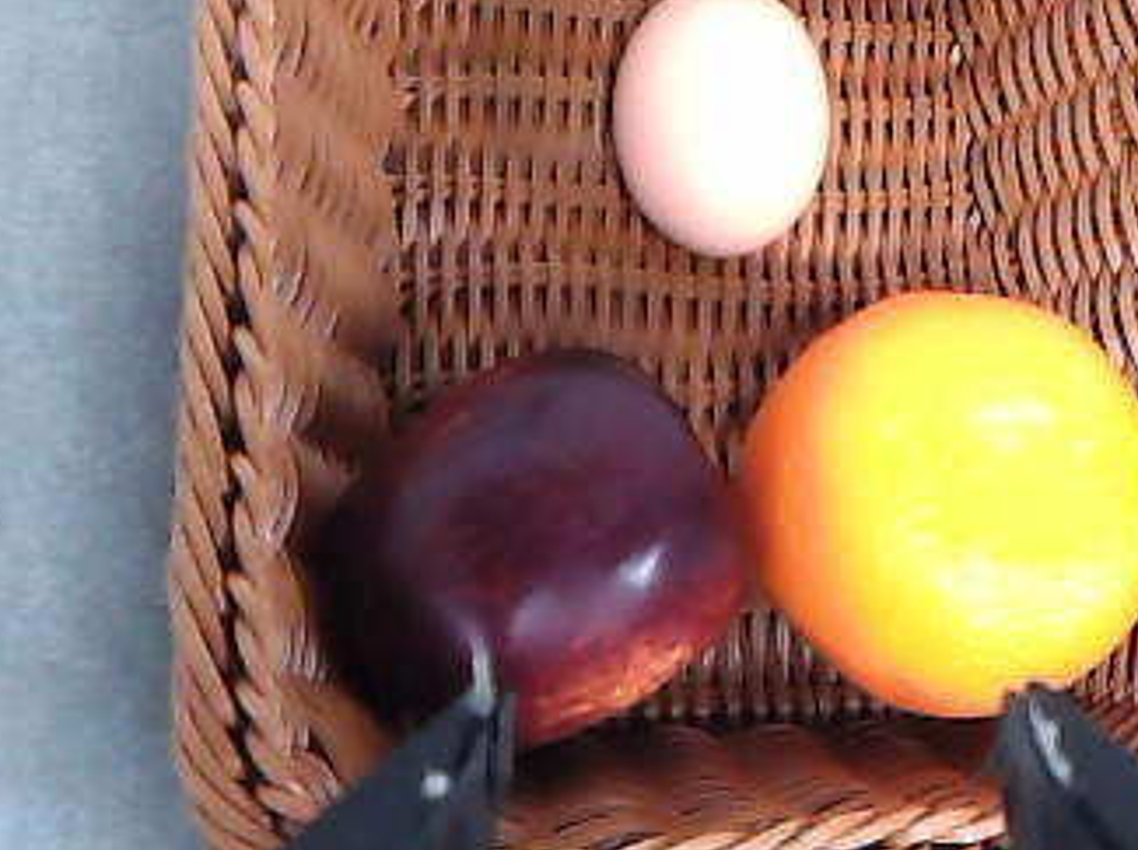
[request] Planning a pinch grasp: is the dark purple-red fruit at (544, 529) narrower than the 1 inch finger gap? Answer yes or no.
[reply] No.
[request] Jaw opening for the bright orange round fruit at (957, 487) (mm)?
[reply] Best guess: 73 millimeters.
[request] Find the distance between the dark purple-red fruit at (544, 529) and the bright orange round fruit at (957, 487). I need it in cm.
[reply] About 7 centimeters apart.
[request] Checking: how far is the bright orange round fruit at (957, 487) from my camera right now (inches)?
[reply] 10 inches, roughly.
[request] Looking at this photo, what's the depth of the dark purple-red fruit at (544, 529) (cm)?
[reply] Somewhere near 24 centimeters.
